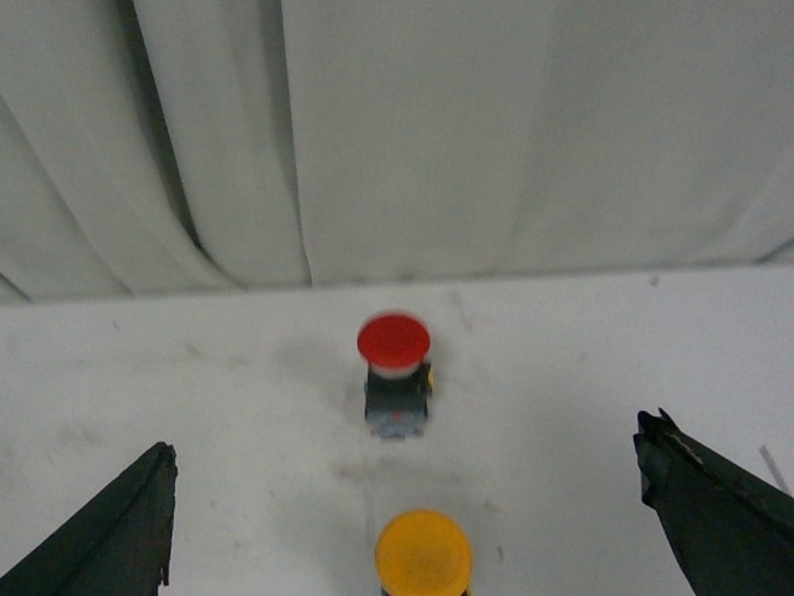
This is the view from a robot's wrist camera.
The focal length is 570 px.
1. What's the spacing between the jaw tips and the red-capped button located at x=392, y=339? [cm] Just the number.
19.7
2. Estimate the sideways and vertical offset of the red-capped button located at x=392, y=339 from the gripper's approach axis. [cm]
right by 1.8; down by 8.9
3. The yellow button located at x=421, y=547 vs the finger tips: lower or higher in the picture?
lower
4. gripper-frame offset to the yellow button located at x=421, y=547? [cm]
right by 2.3; down by 12.0; forward by 7.2
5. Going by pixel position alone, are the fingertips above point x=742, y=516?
yes
